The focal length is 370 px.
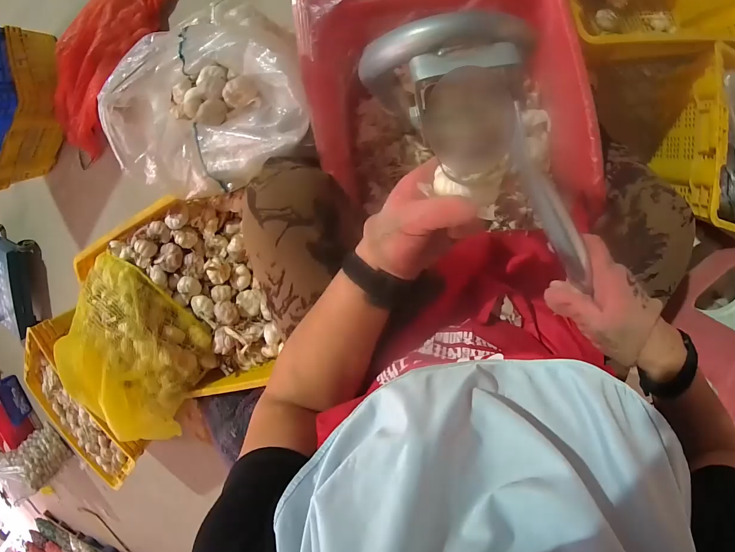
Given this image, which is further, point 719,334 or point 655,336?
point 719,334

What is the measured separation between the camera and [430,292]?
37.4 cm

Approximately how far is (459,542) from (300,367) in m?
0.213

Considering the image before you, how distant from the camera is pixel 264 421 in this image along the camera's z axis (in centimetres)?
30.7

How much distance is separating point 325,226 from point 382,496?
0.262 meters

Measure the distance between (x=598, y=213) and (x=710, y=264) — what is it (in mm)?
357

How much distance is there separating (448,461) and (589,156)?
0.492 meters

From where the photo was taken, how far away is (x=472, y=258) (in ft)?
1.549

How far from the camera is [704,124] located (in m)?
0.421

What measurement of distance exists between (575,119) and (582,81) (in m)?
0.065

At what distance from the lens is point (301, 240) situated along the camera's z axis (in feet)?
1.128

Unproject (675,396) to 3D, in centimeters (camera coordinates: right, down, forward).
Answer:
(28.8, 11.4, 24.0)

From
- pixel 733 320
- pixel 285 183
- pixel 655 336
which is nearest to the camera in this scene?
pixel 655 336

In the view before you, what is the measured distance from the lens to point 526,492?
0.148m

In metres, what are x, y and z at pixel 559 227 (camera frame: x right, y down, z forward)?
(0.145, -0.038, 0.249)

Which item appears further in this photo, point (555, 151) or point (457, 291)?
point (555, 151)

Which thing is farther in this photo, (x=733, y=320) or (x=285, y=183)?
(x=733, y=320)

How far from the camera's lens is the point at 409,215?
0.277m

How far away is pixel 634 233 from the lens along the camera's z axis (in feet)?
1.213

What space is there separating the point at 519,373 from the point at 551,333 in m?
0.226

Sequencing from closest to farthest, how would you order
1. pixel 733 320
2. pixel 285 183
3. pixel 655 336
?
pixel 655 336
pixel 285 183
pixel 733 320

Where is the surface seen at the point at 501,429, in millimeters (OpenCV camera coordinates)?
(76, 90, 189)

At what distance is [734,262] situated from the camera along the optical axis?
0.455m
